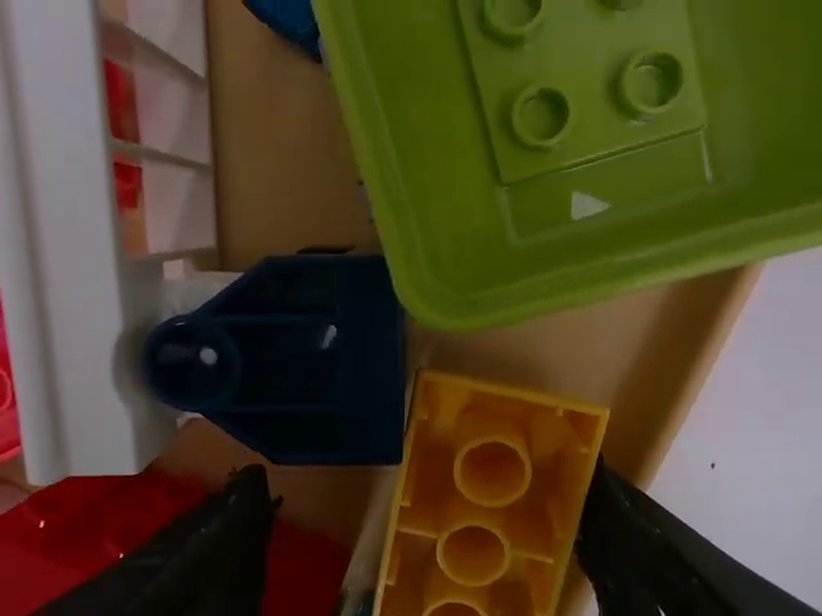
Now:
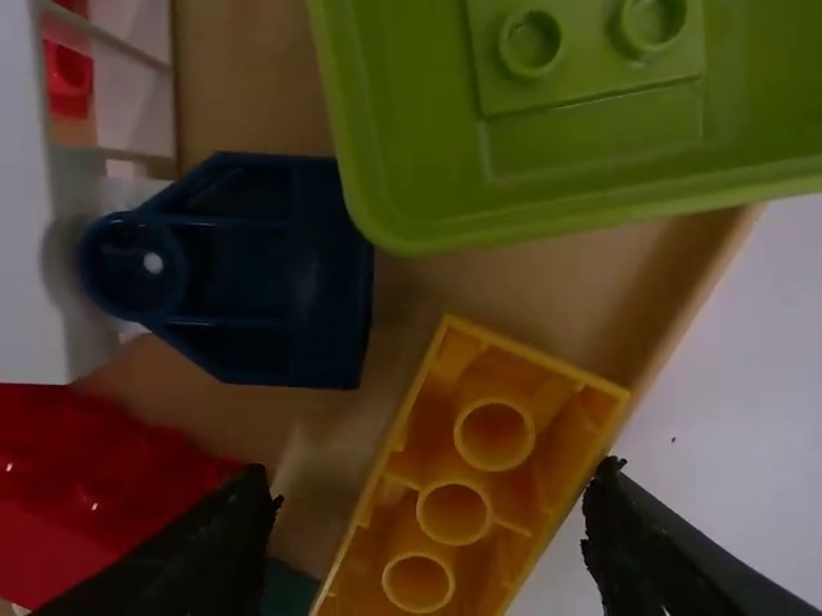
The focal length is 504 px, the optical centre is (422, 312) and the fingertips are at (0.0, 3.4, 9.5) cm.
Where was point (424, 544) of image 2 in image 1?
[453, 590]
